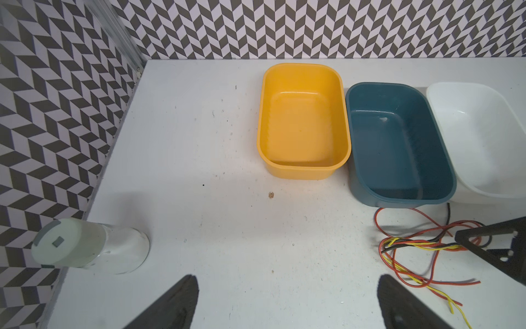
Do you need to move left to be aligned with the dark blue plastic tub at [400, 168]? True or false? False
How far away from the fingertips is the yellow tray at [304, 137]? 354 mm
how much distance between gripper fingers and the whitish container at [72, 242] 267 mm
Distance the end effector must still advance to draw level with the dark blue plastic tub? 295 mm
